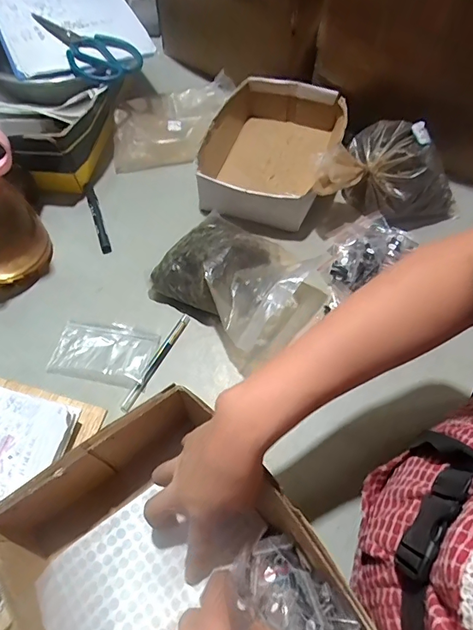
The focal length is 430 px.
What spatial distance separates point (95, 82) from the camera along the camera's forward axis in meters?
0.654

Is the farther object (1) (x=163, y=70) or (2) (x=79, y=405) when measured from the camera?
(1) (x=163, y=70)

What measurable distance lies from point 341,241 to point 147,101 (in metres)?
0.423

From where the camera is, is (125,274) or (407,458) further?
(125,274)

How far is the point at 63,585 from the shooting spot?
361 millimetres

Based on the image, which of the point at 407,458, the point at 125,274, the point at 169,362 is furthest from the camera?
the point at 125,274

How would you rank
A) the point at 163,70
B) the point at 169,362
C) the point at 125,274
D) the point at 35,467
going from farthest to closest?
the point at 163,70 > the point at 125,274 > the point at 169,362 > the point at 35,467

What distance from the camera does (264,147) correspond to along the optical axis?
720mm

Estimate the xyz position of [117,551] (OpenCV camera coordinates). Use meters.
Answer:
(-0.116, 0.231, 0.417)

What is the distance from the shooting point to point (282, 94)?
0.714 m

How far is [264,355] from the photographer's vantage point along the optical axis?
536 mm

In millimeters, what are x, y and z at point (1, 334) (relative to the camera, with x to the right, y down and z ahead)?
(-310, 26, 563)

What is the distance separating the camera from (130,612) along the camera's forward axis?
1.300 feet

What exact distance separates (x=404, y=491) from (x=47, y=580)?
0.300 meters

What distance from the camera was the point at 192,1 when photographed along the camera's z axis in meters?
0.742

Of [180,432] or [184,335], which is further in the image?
[184,335]

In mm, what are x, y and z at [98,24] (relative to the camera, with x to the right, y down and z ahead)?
(-240, -504, 739)

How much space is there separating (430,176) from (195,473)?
47.7 cm

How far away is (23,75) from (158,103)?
8.35 inches

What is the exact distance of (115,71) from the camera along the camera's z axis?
0.675m

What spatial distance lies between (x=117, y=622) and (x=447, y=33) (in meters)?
0.825

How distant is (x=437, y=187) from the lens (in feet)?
1.942

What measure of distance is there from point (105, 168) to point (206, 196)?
19.4 cm
